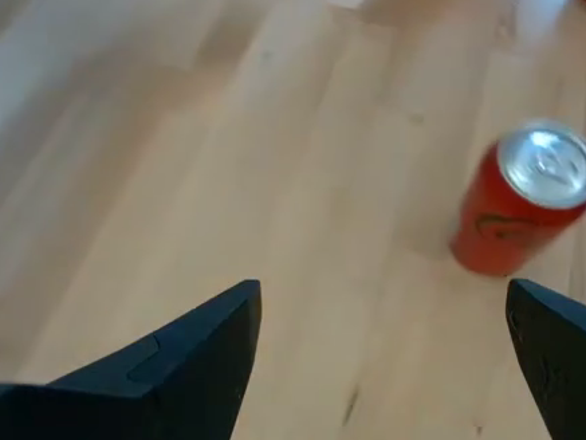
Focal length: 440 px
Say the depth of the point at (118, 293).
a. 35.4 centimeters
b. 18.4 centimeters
a
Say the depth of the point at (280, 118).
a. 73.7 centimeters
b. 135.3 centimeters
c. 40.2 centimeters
c
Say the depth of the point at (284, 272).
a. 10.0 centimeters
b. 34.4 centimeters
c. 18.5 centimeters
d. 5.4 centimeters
b
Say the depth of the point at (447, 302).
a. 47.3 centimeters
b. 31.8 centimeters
b
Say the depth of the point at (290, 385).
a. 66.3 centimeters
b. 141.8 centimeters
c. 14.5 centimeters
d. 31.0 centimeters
d
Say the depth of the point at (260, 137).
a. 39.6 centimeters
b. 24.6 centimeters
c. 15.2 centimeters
a
